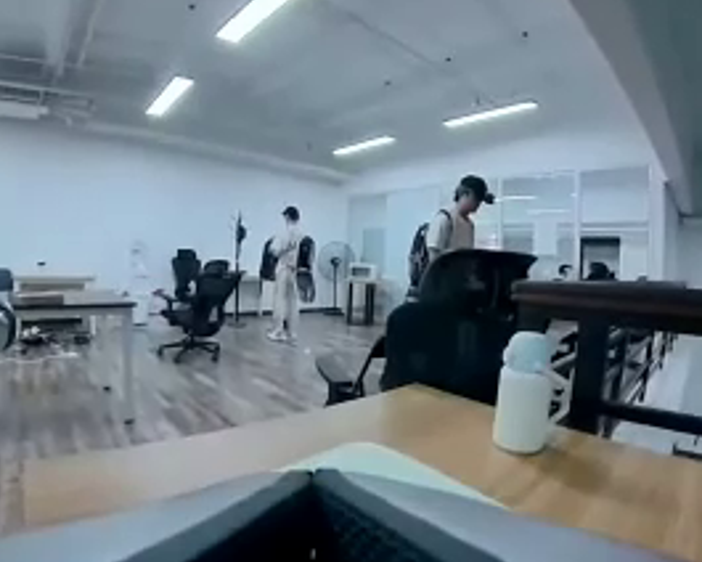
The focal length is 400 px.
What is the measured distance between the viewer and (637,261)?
4607mm

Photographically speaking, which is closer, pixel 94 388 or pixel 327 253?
pixel 94 388

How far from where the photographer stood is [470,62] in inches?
189.41

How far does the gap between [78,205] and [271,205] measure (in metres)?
2.990

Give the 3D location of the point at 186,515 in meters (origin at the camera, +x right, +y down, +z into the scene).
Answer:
(-0.035, 0.051, 0.075)

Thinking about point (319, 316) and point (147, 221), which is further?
point (319, 316)

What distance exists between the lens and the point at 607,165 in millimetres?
4590

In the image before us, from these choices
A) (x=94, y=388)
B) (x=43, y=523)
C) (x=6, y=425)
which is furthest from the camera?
(x=94, y=388)

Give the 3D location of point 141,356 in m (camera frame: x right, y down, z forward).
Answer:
(-2.121, 0.784, 3.701)

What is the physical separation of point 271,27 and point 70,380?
4131mm

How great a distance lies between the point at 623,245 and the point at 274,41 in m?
5.033

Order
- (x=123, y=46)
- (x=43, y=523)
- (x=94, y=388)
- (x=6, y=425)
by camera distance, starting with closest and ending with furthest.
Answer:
(x=43, y=523), (x=6, y=425), (x=94, y=388), (x=123, y=46)

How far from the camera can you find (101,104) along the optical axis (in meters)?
4.583

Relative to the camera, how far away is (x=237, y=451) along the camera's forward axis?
54.7 cm

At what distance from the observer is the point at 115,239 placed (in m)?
4.957

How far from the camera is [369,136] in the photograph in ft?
21.060

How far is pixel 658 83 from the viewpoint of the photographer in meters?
1.994

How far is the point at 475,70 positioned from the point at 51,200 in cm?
604.5

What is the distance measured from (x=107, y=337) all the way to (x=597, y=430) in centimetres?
486.0

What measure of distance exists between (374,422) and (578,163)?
5353 mm

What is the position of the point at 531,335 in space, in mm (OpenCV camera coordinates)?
(287, 86, 611)

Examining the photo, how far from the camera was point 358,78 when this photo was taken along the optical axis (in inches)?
204.32

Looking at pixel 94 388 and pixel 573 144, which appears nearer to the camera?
pixel 94 388
